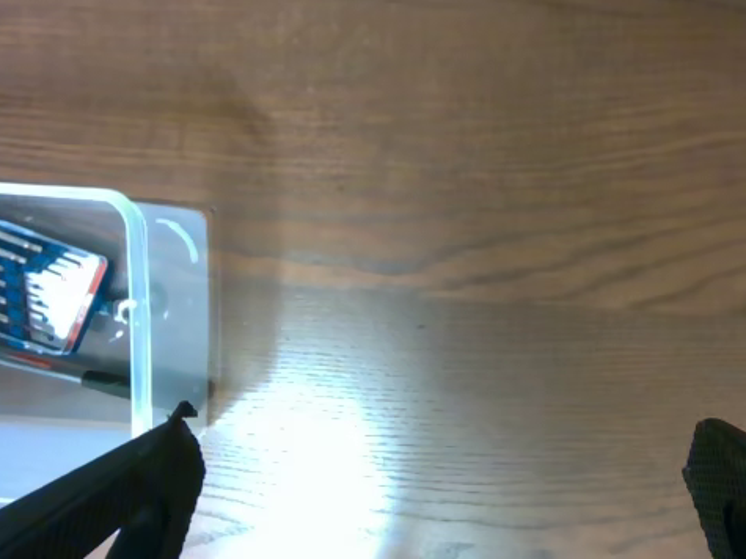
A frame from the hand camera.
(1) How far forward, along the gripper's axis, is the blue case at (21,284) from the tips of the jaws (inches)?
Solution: Approximately 9.3 inches.
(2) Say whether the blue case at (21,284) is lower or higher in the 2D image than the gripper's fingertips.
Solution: In the 2D image, the blue case at (21,284) appears higher than the gripper's fingertips.
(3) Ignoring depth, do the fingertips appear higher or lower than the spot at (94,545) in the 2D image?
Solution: The fingertips are higher in the 2D image.
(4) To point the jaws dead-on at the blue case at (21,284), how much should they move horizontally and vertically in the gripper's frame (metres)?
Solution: It's 0.286 metres to the left and 0.078 metres down.
